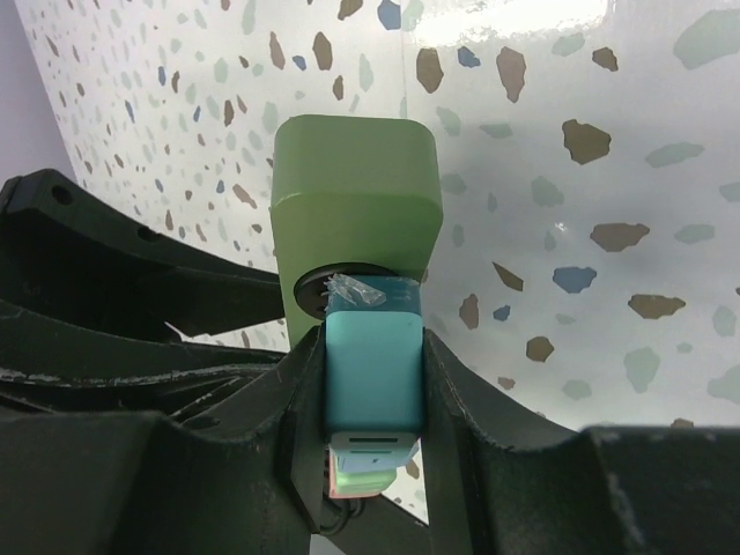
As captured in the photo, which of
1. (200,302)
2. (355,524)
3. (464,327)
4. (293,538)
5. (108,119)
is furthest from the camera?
(108,119)

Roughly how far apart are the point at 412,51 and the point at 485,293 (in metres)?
0.119

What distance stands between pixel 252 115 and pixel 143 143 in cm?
19.7

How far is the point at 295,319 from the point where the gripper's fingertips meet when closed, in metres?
0.029

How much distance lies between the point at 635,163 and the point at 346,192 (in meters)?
0.114

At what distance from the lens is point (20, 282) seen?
154mm

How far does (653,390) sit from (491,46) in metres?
0.156

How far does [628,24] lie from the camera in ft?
0.491

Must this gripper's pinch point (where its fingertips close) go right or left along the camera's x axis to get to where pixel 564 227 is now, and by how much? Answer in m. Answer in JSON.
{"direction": "right", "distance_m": 0.079}

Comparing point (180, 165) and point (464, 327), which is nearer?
point (464, 327)

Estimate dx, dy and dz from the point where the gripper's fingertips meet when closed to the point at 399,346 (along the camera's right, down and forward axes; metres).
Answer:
(0.007, -0.002, -0.028)

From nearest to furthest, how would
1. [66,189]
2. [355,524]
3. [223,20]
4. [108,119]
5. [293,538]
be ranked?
[293,538]
[66,189]
[223,20]
[355,524]
[108,119]

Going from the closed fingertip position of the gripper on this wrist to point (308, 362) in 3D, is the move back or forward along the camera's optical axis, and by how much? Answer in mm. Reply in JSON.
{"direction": "back", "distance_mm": 39}

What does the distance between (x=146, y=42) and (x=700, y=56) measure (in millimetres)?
388

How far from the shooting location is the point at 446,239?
232mm

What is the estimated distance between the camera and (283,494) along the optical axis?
0.226 ft

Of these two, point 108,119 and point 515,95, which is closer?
point 515,95

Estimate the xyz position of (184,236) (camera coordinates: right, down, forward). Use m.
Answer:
(-0.192, -0.048, 0.447)

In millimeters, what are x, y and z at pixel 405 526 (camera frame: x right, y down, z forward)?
(20, 190, 355)

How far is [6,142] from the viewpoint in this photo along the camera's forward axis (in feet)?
1.960

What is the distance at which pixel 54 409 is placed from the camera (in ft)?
0.489

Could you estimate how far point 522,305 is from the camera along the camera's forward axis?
21.6 centimetres

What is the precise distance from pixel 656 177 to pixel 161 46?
1.186 ft

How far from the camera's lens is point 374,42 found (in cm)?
21.9

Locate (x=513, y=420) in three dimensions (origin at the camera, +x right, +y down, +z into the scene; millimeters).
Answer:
(22, 23, 76)

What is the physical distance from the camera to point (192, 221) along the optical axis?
16.65 inches
